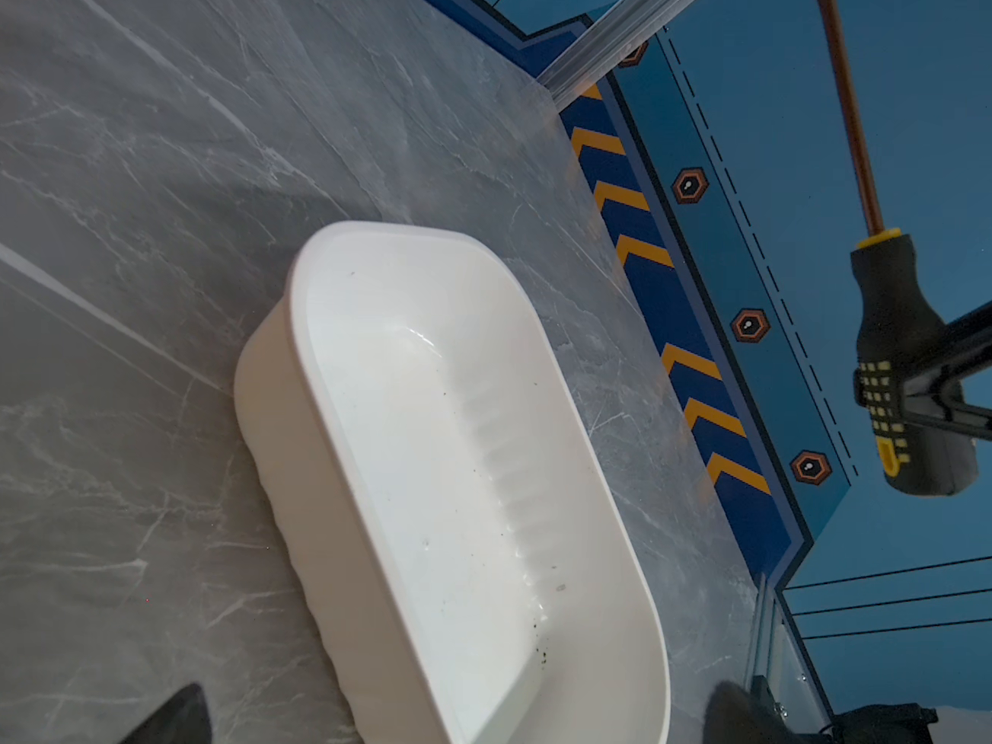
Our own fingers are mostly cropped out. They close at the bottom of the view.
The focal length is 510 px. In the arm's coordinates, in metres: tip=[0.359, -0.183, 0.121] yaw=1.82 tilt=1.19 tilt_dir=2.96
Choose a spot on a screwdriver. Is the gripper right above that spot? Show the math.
Screwdriver: pixel (929, 460)
Spot straight below the gripper: (206, 734)
Offset right in the image ~ 0.179 m
Offset up in the image ~ 0.086 m
Image right, in the arm's axes = (cos(yaw), sin(yaw)) = (cos(1.82), sin(1.82)) = (-0.247, 0.969)
Image up, in the arm's axes = (-sin(yaw), cos(yaw)) = (-0.969, -0.247)
Move = offset right * image right + offset up * image up = 0.179 * (-0.247, 0.969) + 0.086 * (-0.969, -0.247) = (-0.128, 0.152) m
Goal = tip + move = (0.359, -0.183) + (-0.128, 0.152) = (0.231, -0.031) m
Distance to move = sqrt((-0.128)**2 + 0.152**2) = 0.199 m
Lined up (within 0.02 m)? 0.199 >= 0.02, so no
